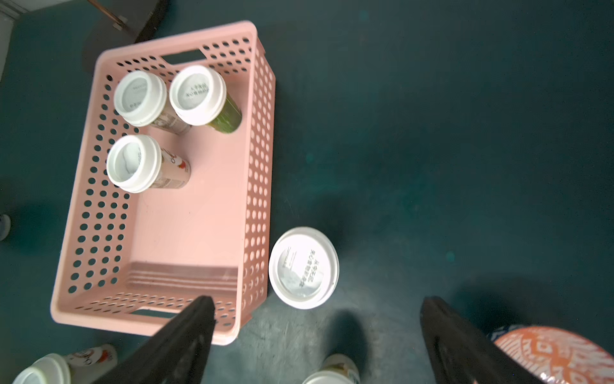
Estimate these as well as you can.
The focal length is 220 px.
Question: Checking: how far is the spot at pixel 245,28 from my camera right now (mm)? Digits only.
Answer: 268

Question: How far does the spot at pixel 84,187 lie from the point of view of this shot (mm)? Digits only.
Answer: 290

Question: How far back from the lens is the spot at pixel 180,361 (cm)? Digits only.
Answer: 8.0

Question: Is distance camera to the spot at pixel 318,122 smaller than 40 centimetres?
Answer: Yep

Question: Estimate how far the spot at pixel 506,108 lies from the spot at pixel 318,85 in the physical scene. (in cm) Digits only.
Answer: 24.8

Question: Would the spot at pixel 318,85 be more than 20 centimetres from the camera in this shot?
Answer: Yep

